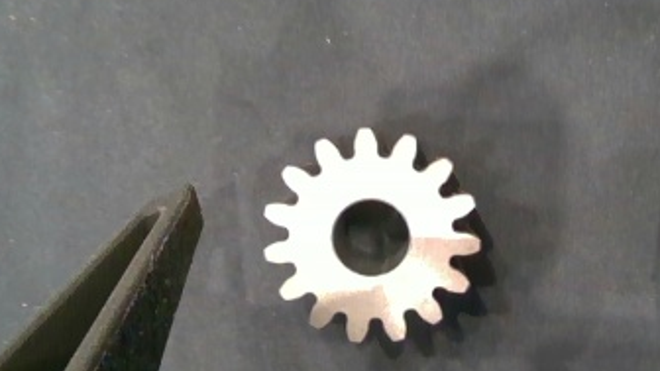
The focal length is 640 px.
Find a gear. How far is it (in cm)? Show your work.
Pixel: (366, 187)
Edge pixels: (315, 295), (441, 160)
Size in the image = sqrt((441 - 315)**2 + (295 - 160)**2) = 185 px
True size ~ 3.6 cm
Distance = focal length * true size / size in the image = 640 * 3.6 / 185 = 12.5 cm
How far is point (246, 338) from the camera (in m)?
0.153
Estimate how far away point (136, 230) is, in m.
0.106
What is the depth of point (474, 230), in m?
0.148
